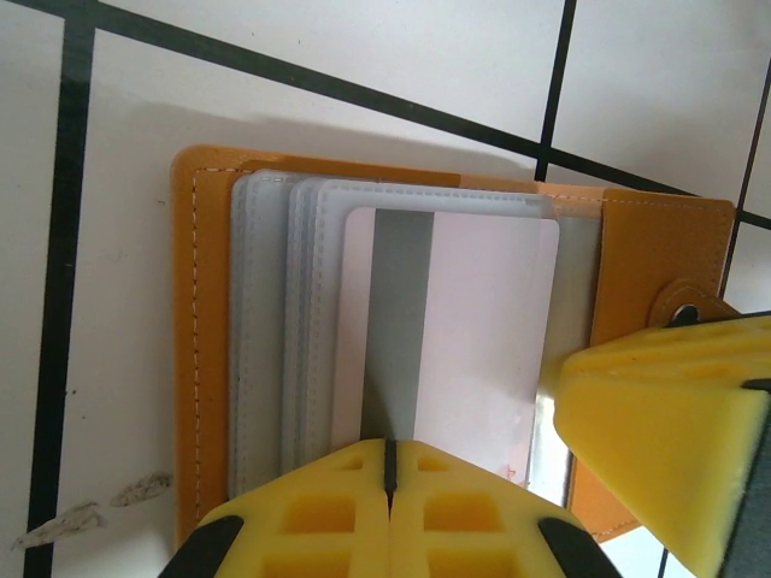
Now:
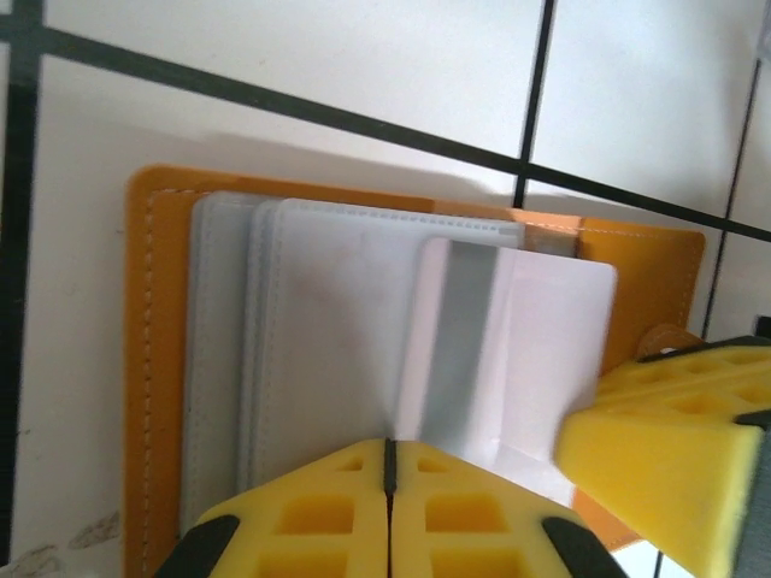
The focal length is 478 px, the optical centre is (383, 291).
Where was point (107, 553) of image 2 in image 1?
[145, 512]
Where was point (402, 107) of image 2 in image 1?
[430, 90]
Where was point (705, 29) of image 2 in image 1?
[722, 19]
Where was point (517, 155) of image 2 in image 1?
[538, 140]
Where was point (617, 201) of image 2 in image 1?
[632, 188]
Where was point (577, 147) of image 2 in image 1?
[596, 134]
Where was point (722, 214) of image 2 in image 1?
[733, 204]
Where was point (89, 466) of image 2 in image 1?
[130, 429]
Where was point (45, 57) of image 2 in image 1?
[97, 30]
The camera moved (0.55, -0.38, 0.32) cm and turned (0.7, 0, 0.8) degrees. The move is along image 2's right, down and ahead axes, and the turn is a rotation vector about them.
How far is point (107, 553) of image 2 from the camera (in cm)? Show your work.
Match in image 1: (145, 512)
Lens distortion: small
Corrected for the turn = (145, 512) rotated by (-0.7, 0, -0.8) degrees = (147, 522)
Shift in x = 147 − 107 = 40 px
Pixels from centre = 147 − 383 = -236 px
Depth = (focal length × move right − pixels from centre × move ahead) / shift = (478 × 0.55 − (-236) × 0.32) / 40 = (262.9 − (-75.52)) / 40 = 338.42 / 40 = 8.5 cm
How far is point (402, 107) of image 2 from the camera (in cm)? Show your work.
Match in image 1: (430, 90)
Lens distortion: small
Corrected for the turn = (430, 90) rotated by (-0.7, 0, -0.8) degrees = (427, 96)
Shift in x = 427 − 402 = 25 px
Pixels from centre = 427 − 383 = 44 px
Depth = (focal length × move right − pixels from centre × move ahead) / shift = (478 × 0.55 − 44 × 0.32) / 25 = (262.9 − 14.08) / 25 = 248.82 / 25 = 10.0 cm
